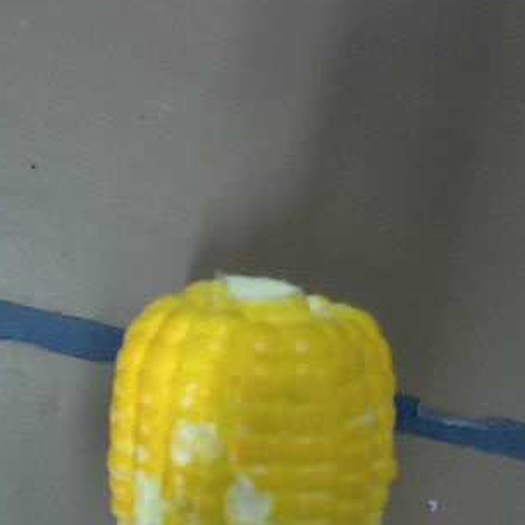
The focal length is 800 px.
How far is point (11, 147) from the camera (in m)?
0.193
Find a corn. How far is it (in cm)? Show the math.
Location: (250, 460)
Edge pixels: (112, 497), (386, 497)
Apparent span = 386 - 112 = 274 px
Actual span ≈ 5.0 cm
Depth = focal length × actual span / apparent span = 800 × 5.0 / 274 = 14.6 cm
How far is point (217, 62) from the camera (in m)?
0.191
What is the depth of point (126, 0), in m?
0.188
